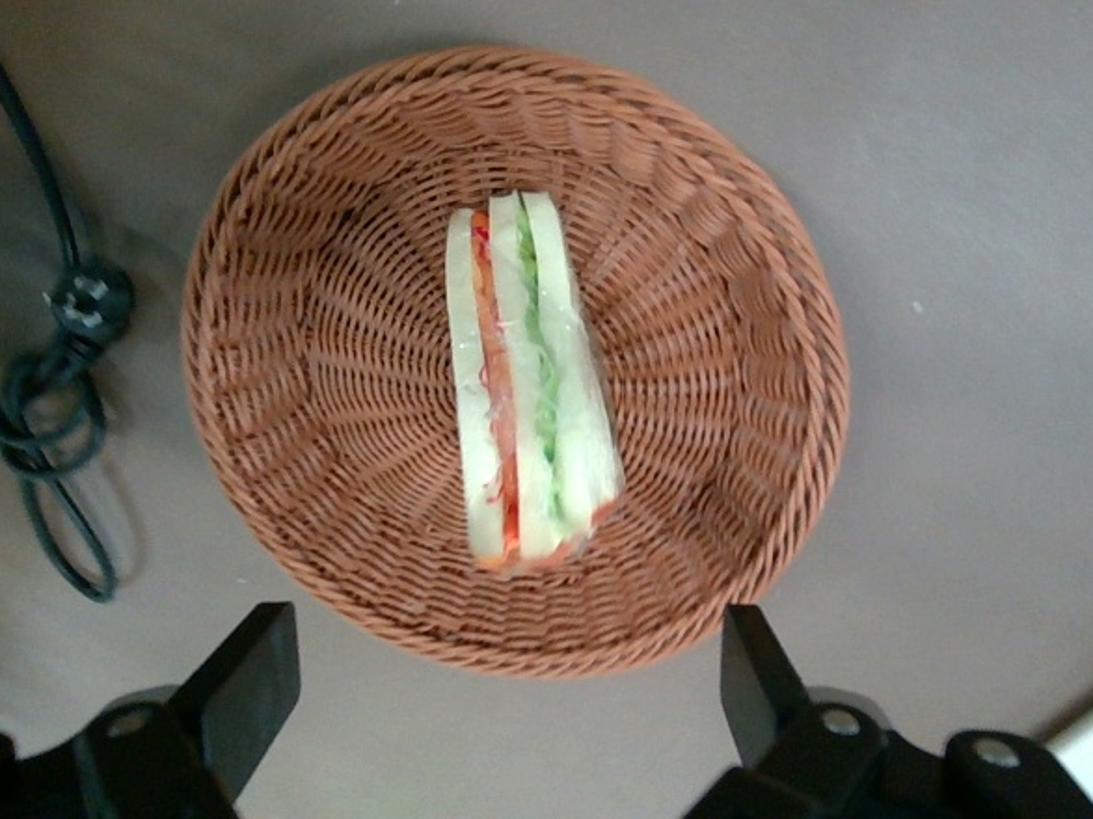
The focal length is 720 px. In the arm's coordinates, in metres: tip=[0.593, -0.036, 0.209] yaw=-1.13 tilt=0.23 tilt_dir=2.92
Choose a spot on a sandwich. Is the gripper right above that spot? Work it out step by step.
Sandwich: at (524, 386)
Spot straight below the gripper: (574, 430)
Gap right in the picture ≈ -0.019 m
Gap up in the picture ≈ 0.013 m
Picture right, in the arm's axes = (cos(yaw), sin(yaw)) = (cos(-1.13), sin(-1.13)) = (0.427, -0.904)
Picture up, in the arm's axes = (-sin(yaw), cos(yaw)) = (0.904, 0.427)
Move = gap right × picture right + gap up × picture up = -0.019 × (0.427, -0.904) + 0.013 × (0.904, 0.427) = (0.004, 0.023) m
Goal = tip + move = (0.593, -0.036) + (0.004, 0.023) = (0.597, -0.013) m
Distance to move = √(0.004² + 0.023²) = 0.023 m
Lined up (within 0.02 m)? 0.023 ≥ 0.02, so no
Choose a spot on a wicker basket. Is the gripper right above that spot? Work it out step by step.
Wicker basket: at (751, 281)
Spot straight below the gripper: (574, 430)
Gap right in the picture ≈ 0.065 m
Gap up in the picture ≈ 0.040 m
Picture right, in the arm's axes = (cos(yaw), sin(yaw)) = (cos(-1.13), sin(-1.13)) = (0.427, -0.904)
Picture up, in the arm's axes = (-sin(yaw), cos(yaw)) = (0.904, 0.427)
Move = gap right × picture right + gap up × picture up = 0.065 × (0.427, -0.904) + 0.040 × (0.904, 0.427) = (0.064, -0.042) m
Goal = tip + move = (0.593, -0.036) + (0.064, -0.042) = (0.657, -0.078) m
Distance to move = √(0.064² + (-0.042)²) = 0.077 m
Lined up (within 0.02 m)? 0.077 ≥ 0.02, so no
